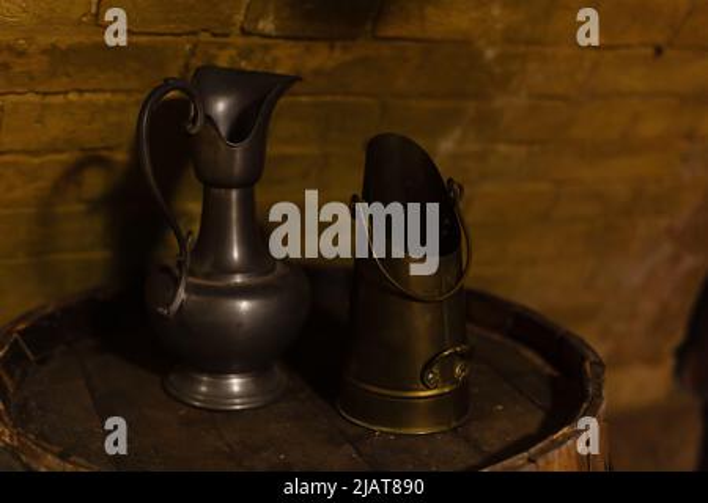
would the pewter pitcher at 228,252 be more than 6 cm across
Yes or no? yes
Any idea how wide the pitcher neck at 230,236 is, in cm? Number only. 6.1
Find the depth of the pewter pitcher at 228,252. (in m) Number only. 1.487
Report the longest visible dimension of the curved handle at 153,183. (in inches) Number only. 8.2
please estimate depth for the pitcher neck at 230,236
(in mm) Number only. 1487
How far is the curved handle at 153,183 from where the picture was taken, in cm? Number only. 142.7
